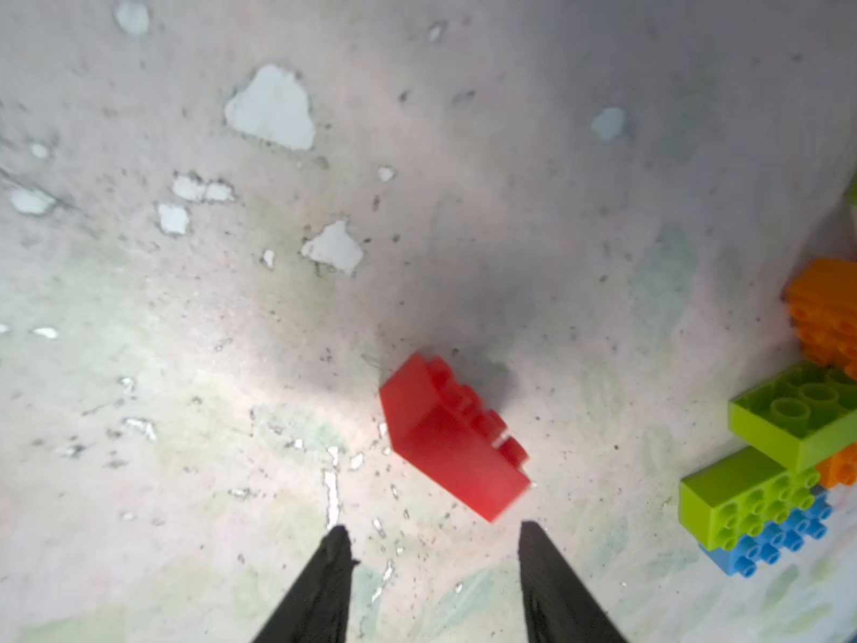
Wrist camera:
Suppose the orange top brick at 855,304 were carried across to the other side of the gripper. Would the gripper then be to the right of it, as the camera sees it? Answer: yes
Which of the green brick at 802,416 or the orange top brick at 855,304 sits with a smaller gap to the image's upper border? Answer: the orange top brick
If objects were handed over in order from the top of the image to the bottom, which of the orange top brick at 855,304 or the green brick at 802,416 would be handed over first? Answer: the orange top brick
